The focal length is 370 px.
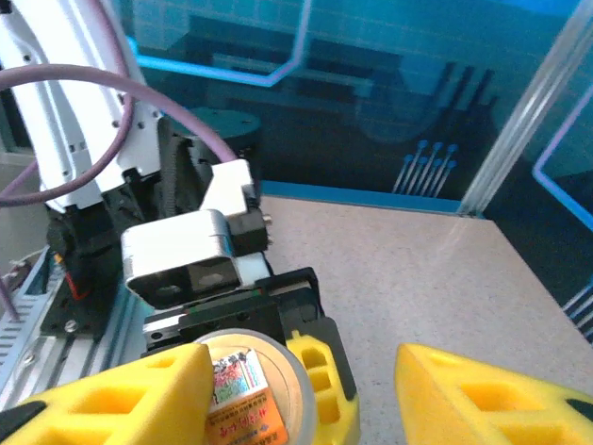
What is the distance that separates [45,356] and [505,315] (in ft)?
2.230

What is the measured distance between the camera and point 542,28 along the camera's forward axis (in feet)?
2.214

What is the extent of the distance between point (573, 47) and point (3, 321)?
100.1 centimetres

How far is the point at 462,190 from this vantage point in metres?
0.905

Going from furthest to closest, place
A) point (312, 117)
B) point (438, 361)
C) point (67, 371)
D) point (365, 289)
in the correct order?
1. point (312, 117)
2. point (365, 289)
3. point (67, 371)
4. point (438, 361)

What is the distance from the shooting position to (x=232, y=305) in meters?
0.188

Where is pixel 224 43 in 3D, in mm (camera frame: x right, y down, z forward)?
(-122, -305, 628)

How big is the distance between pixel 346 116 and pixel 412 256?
0.306m

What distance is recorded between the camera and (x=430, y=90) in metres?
0.727

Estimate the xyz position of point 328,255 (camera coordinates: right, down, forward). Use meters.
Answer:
(0.057, 0.057, 0.654)

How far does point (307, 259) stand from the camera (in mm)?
634

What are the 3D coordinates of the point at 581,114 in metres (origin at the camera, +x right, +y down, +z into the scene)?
(0.527, -0.200, 0.677)

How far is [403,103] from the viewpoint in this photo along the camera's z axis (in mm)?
736

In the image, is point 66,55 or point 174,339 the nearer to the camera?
point 174,339

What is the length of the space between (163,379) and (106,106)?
262mm

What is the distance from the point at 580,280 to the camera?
644 mm

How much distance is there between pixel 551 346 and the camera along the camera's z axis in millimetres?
592

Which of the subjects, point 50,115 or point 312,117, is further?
point 312,117

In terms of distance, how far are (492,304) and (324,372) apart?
0.584 meters

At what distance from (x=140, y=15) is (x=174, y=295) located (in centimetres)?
59.5

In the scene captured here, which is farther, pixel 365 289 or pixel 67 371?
pixel 365 289

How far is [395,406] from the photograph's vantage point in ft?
1.508

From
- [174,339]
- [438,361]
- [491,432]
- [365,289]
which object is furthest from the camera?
[365,289]
